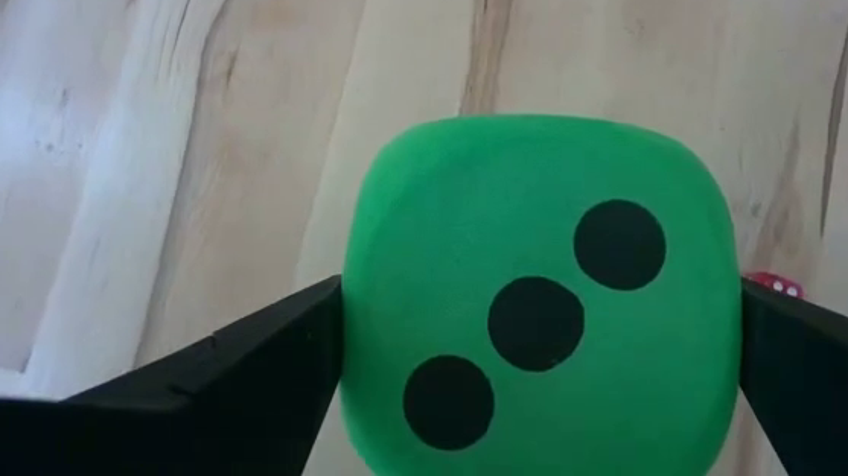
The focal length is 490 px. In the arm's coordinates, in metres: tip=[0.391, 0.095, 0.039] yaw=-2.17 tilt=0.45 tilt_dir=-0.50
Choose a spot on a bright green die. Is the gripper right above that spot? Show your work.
Bright green die: at (536, 294)
Spot straight below the gripper: (536, 292)
Gap right in the picture ≈ -0.001 m
Gap up in the picture ≈ 0.000 m
Picture right, in the arm's axes = (cos(yaw), sin(yaw)) = (cos(-2.17), sin(-2.17)) = (-0.564, -0.826)
Picture up, in the arm's axes = (-sin(yaw), cos(yaw)) = (0.826, -0.564)
Move = gap right * picture right + gap up * picture up = -0.001 * (-0.564, -0.826) + 0.000 * (0.826, -0.564) = (0.001, 0.001) m
Goal = tip + move = (0.391, 0.095) + (0.001, 0.001) = (0.392, 0.096) m
Length of the move = sqrt(0.001^2 + 0.001^2) = 0.001 m
Lined up (within 0.02 m)? 0.001 < 0.02, so yes
